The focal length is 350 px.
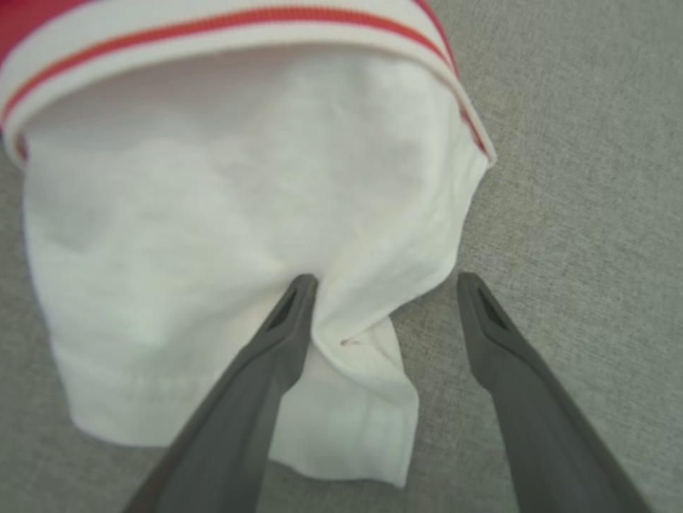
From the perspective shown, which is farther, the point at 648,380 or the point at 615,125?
the point at 615,125

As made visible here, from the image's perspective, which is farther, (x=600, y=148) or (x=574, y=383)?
(x=600, y=148)

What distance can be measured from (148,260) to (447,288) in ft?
0.264

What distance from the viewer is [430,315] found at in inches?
4.08

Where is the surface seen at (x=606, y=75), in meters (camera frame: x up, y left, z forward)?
(0.076, -0.111, 0.135)

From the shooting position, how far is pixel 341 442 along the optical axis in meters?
0.092

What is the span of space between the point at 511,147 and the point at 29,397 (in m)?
0.163

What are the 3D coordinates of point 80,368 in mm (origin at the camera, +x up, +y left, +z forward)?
(-24, 57, 80)

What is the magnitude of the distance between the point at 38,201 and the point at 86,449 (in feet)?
0.208

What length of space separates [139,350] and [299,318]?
0.035m

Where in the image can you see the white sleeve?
[218,213]

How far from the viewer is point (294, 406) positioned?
93 mm

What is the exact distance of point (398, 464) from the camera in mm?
92

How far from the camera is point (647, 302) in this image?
11.0 centimetres

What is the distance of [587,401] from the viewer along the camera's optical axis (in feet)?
0.333

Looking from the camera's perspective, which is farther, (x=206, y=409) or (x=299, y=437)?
(x=299, y=437)

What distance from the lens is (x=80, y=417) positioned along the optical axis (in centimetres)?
8.3

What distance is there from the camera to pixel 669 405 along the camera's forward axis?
0.103m
